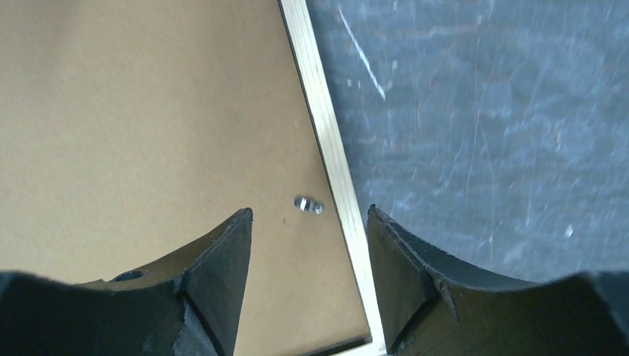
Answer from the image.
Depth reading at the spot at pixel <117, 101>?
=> The depth is 0.211 m.
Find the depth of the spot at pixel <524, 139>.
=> I'd estimate 0.252 m.
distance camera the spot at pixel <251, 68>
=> I'd say 0.211 m.
